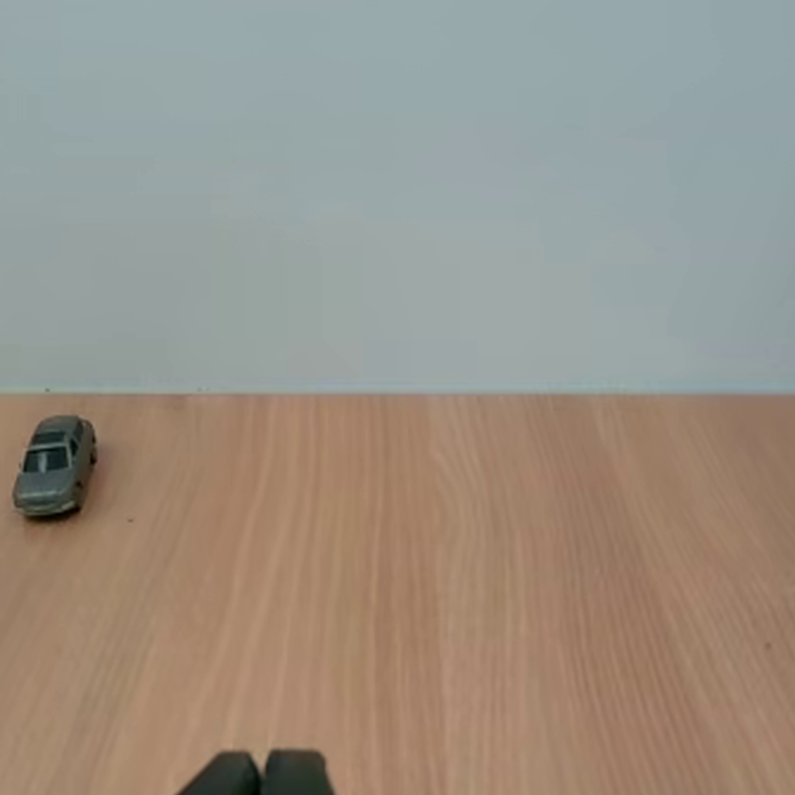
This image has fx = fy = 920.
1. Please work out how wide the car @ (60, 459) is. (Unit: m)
Around 0.03 m
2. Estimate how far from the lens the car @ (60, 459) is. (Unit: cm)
Around 40 cm
